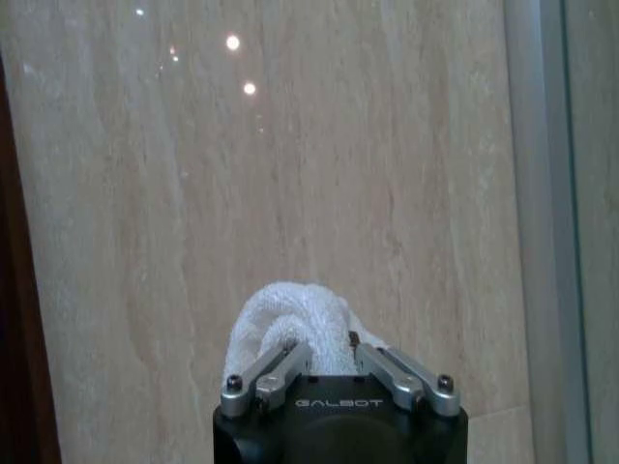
Tell me if the surface at <440, 163> is farther away than the towel at <290, 324>. Answer yes or no.
yes
depth of the surface at <534, 184>
301 millimetres
Checking: how far is the surface at <91, 77> from my camera right now?
286 millimetres
what is distance of the surface at <120, 54> to the camera
288 millimetres
Compute the norm of the vector from the towel at <290, 324> to the surface at <440, 163>.
216 millimetres
